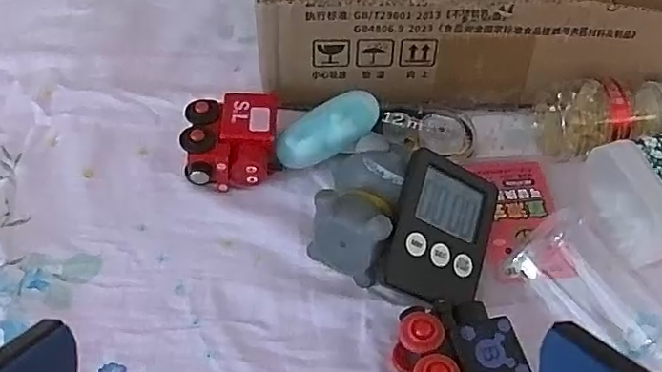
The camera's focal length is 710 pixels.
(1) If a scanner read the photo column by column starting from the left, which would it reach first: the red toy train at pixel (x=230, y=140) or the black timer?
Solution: the red toy train
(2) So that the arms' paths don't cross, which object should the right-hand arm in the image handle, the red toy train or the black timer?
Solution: the black timer
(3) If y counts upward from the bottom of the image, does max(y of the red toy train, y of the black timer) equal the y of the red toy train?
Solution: yes
